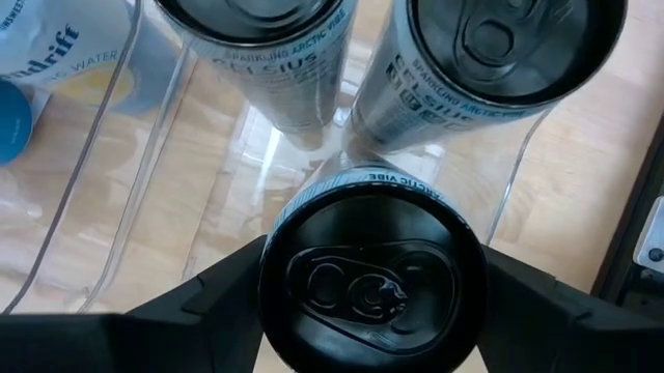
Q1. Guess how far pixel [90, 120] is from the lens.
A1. 235 mm

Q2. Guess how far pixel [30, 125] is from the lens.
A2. 226 mm

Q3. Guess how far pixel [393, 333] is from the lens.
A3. 78 mm

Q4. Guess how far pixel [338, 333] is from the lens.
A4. 79 mm

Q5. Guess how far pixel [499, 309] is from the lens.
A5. 79 mm

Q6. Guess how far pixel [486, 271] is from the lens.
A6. 80 mm

